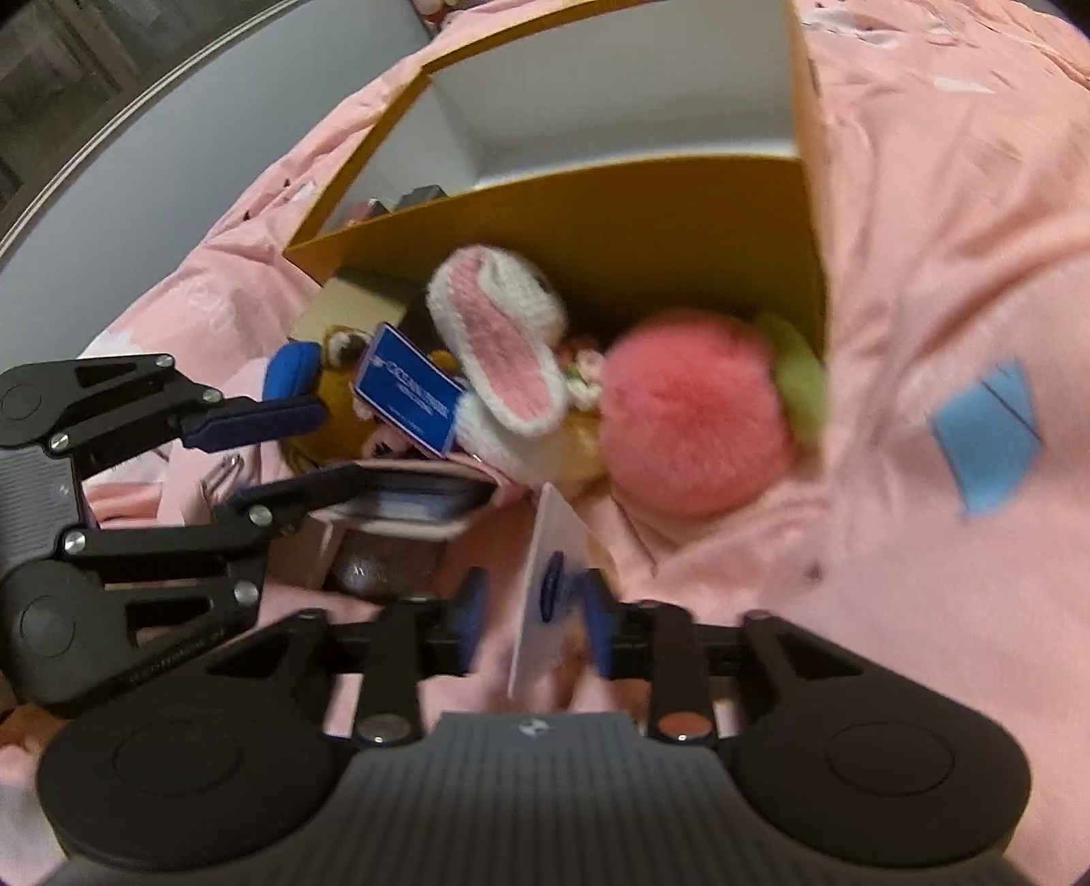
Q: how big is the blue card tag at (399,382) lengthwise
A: 5 cm
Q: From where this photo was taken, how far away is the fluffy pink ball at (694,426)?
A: 18 cm
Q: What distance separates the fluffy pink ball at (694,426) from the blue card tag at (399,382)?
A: 11 cm
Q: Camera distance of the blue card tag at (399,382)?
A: 19 cm
